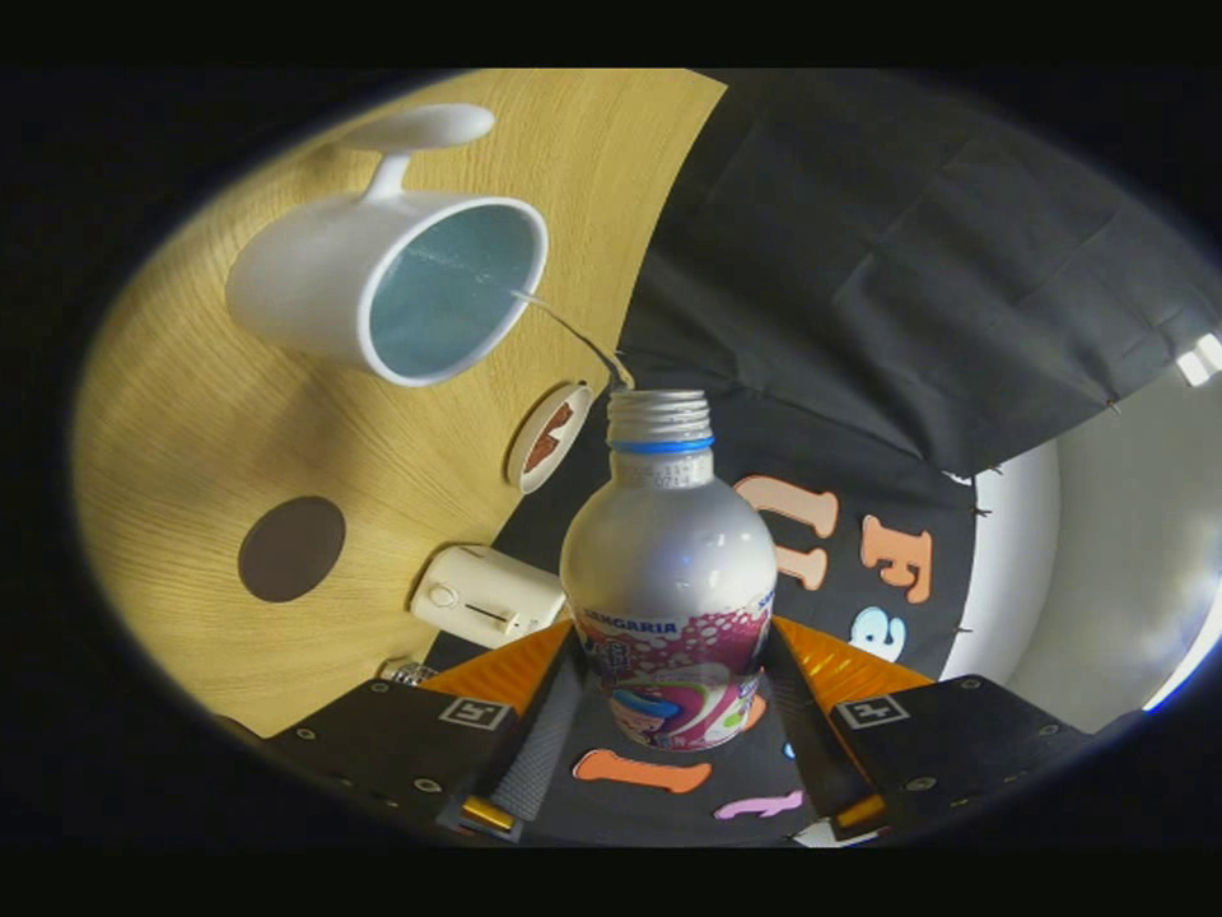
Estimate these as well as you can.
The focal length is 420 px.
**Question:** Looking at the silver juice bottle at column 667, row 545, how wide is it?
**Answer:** Approximately 0.062 meters.

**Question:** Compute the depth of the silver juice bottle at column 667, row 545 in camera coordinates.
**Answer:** Approximately 0.103 meters.

